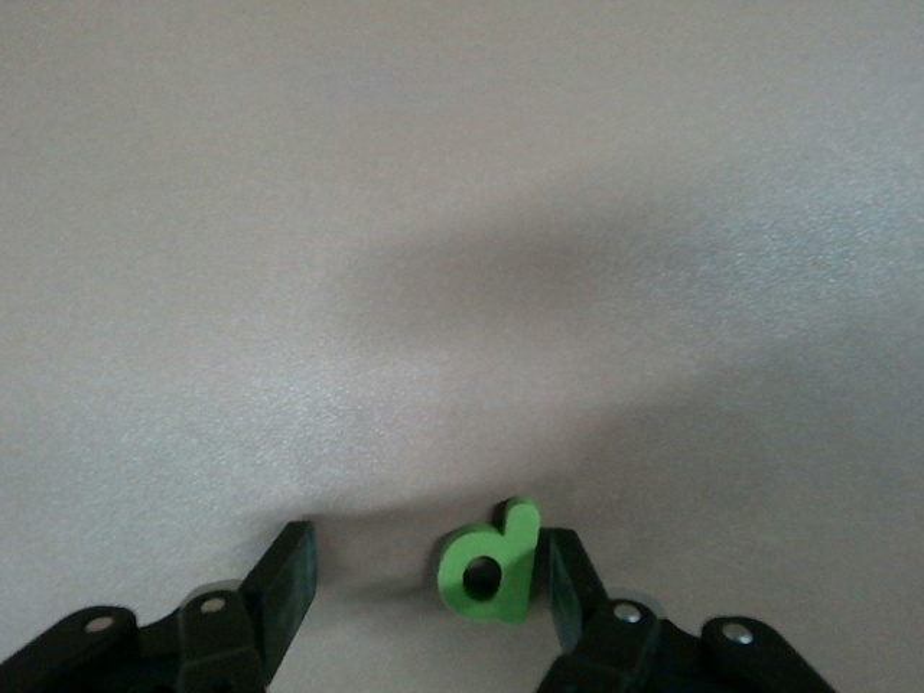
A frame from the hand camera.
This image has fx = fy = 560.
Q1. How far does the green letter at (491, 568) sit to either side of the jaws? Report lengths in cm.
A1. 1.7 cm to the right

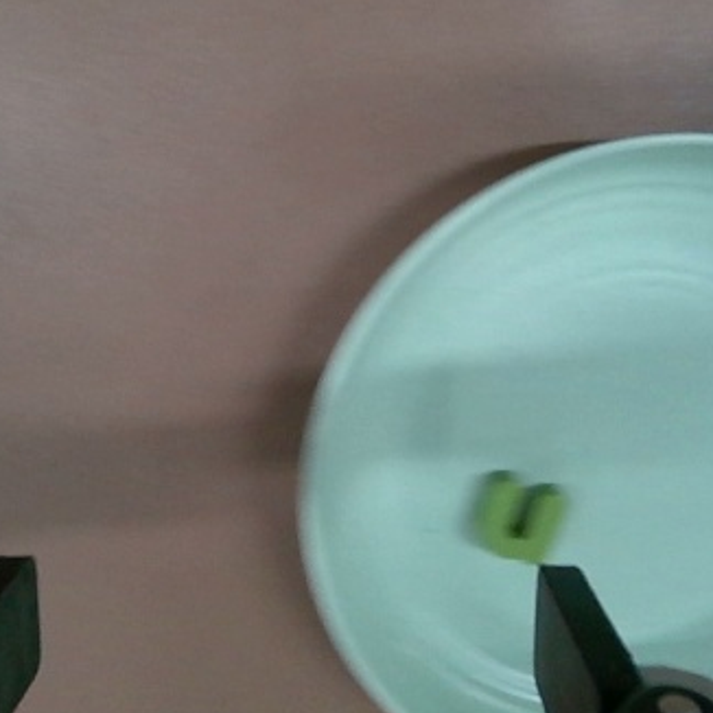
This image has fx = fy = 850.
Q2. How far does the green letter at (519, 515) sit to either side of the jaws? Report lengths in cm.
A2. 6.3 cm to the right

